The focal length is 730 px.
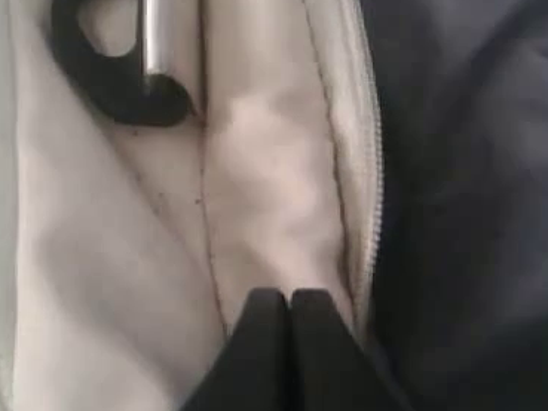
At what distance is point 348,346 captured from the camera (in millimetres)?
97

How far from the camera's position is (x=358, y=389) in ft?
0.285

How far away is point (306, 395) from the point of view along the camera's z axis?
8.7cm

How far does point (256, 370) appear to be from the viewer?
9.1 cm
